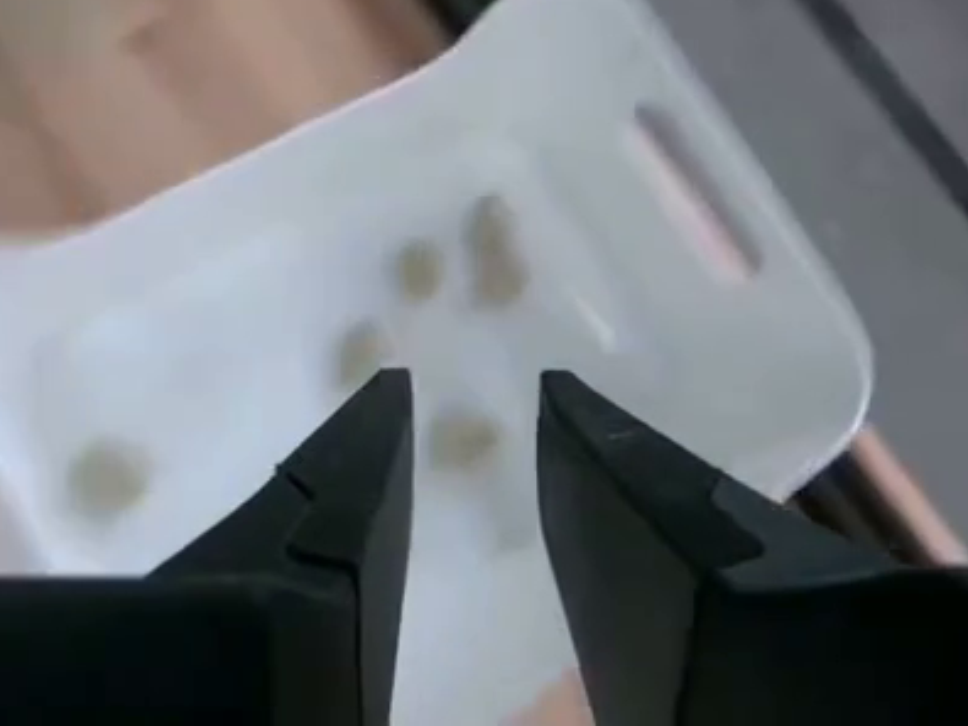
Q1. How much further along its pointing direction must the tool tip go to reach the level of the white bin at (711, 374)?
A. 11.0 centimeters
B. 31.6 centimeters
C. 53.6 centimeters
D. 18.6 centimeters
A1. A. 11.0 centimeters

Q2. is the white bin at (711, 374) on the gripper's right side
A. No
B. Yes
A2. B. Yes

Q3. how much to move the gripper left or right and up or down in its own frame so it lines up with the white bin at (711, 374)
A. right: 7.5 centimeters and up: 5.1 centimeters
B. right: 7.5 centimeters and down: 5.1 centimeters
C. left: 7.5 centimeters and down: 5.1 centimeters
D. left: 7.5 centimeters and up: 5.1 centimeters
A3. B. right: 7.5 centimeters and down: 5.1 centimeters

